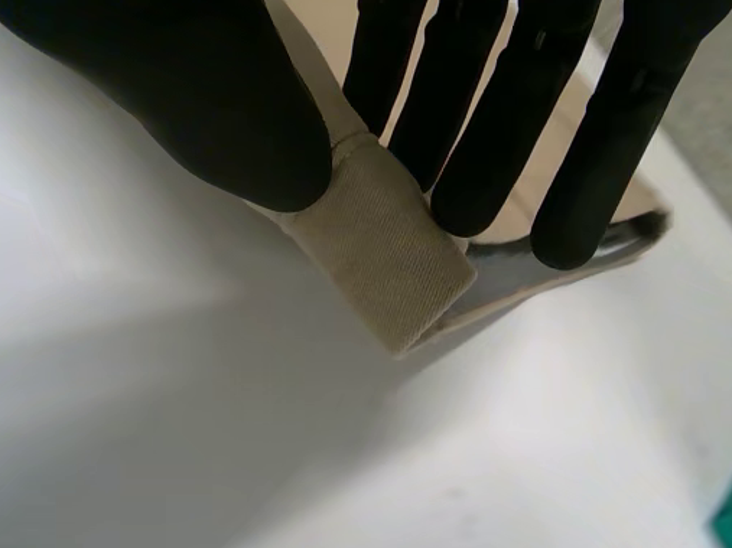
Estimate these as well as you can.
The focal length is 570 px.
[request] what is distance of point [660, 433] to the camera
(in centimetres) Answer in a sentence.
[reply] The z-distance from the camera to point [660, 433] is 31.3 centimetres.
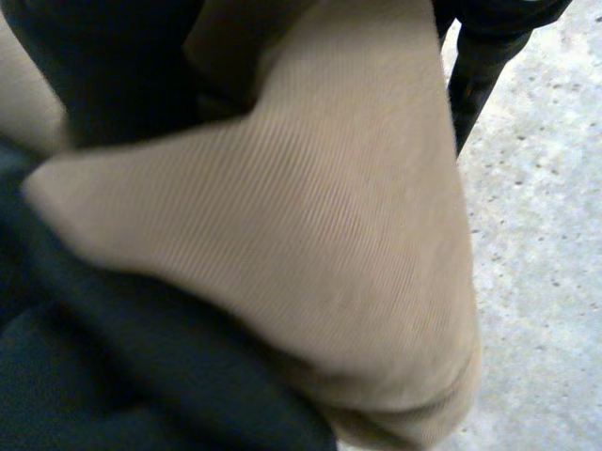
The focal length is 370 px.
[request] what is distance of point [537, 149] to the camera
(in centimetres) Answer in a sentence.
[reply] The z-distance from the camera to point [537, 149] is 53.7 centimetres.
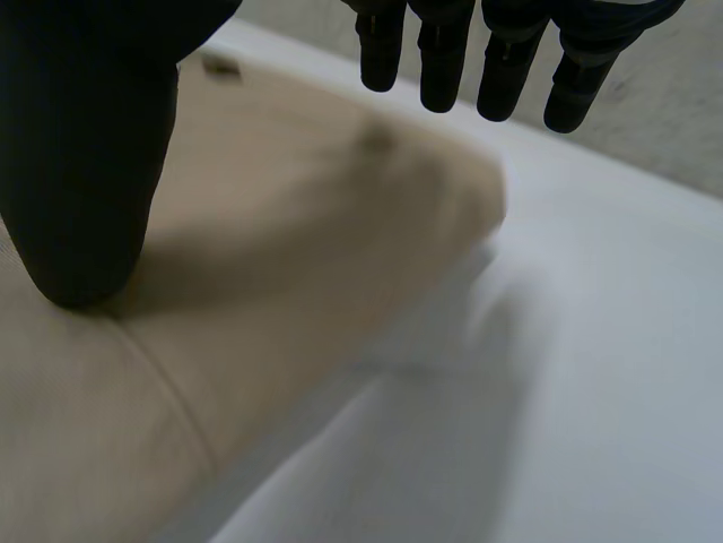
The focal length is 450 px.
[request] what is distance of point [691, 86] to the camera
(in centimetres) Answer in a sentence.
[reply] The z-distance from the camera to point [691, 86] is 48.1 centimetres.
